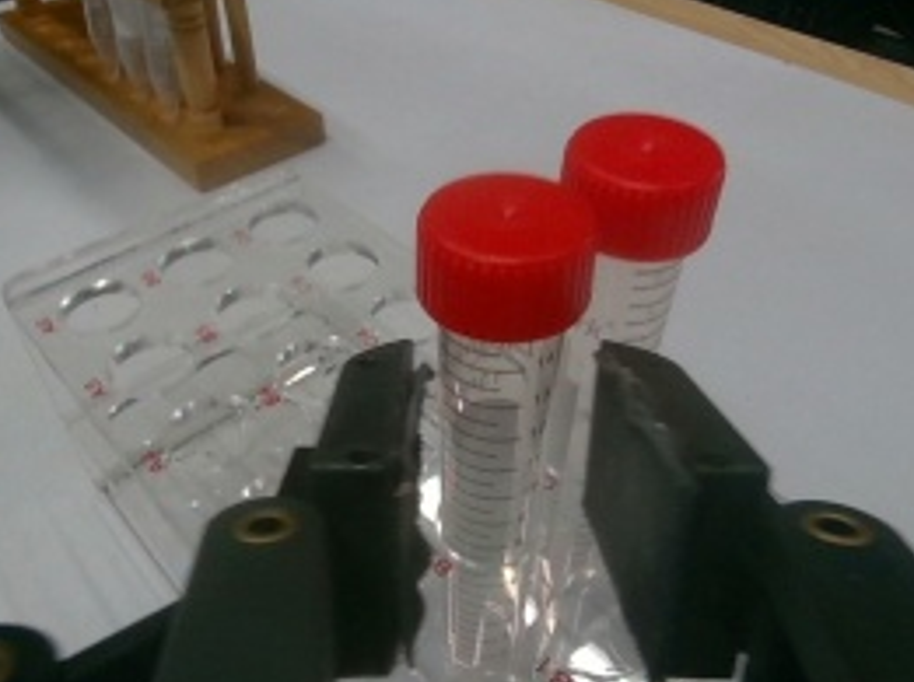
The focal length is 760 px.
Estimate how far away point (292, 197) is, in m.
0.196
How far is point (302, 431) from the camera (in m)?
0.139
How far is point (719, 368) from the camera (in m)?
0.249
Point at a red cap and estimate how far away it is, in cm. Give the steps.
Position in the image: (506, 236)
Opposite edges: (418, 258), (593, 258)
Apparent size = 593 - 418 = 175 px
Actual size ~ 1.9 cm
Depth = focal length * actual size / apparent size = 760 * 1.9 / 175 = 8.3 cm
